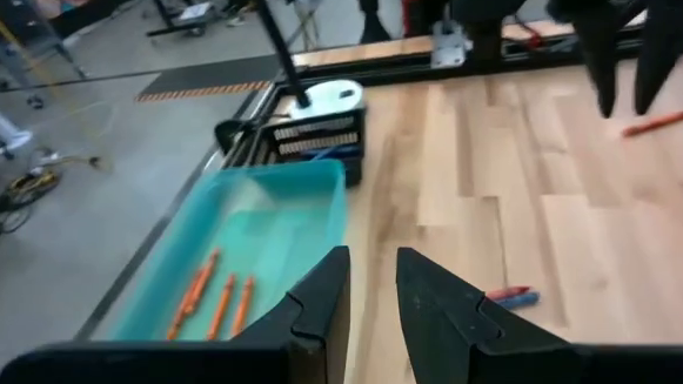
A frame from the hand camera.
**Question:** How far apart, point to point, are the surface at (541, 25) and the surface at (566, 28)? No need to be exact. Spell it out.
**Answer:** five centimetres

**Question:** distance camera the surface at (541, 25)
No need to be exact. Spell it out.
**Answer:** sixty-eight centimetres

**Question:** Who's farther from the camera here, the surface at (247, 22) or the surface at (148, 142)?
**Answer:** the surface at (247, 22)

